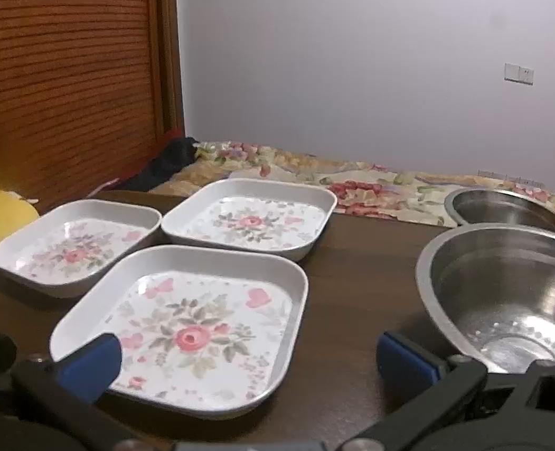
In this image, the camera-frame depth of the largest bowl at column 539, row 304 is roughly 0.24 m.
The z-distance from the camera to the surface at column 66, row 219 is 0.36 m.
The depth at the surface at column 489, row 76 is 1.70 m.
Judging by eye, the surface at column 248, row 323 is 0.23 m from the camera.
